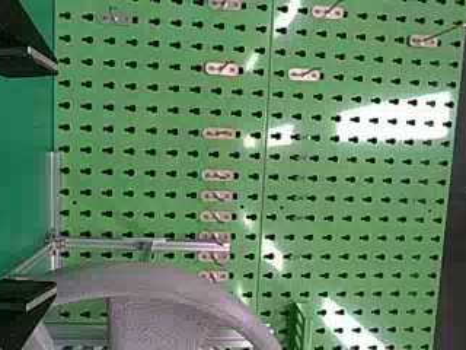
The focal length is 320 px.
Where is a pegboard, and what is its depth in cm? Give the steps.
Pixel: (337, 153)
Edges: (63, 175), (449, 175)
Size in the image = 449 − 63 = 386 px
Real size ≈ 97.0 cm
Distance = focal length × real size ÷ size in the image = 320 × 97.0 ÷ 386 = 80.4 cm
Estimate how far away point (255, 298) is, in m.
0.794
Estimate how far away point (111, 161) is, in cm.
73.5
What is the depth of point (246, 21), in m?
0.736
